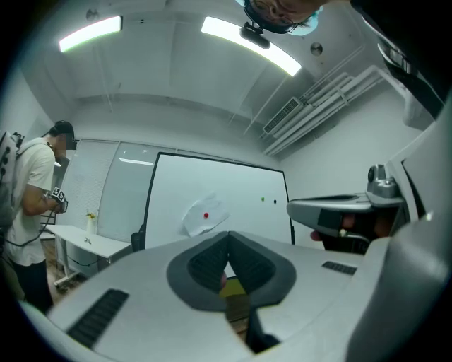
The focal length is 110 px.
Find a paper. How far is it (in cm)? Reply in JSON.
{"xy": [195, 221], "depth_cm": 63.2}
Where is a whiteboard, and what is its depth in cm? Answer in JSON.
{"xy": [182, 180], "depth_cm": 69.7}
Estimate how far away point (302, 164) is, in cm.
205.1
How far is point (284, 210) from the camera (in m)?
0.901
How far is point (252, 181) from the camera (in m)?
0.891
